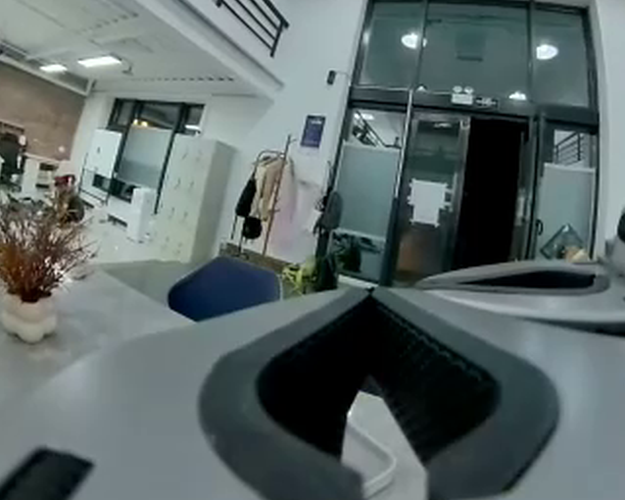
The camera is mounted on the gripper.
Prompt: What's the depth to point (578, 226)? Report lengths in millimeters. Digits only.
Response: 2836

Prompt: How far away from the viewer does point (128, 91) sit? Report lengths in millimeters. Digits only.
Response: 5239

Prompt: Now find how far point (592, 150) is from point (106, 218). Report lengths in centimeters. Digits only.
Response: 730.7

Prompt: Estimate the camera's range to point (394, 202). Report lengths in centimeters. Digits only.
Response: 365.0

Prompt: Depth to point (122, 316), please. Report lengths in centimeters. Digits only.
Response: 68.3

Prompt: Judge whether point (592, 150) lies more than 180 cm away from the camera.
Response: Yes.

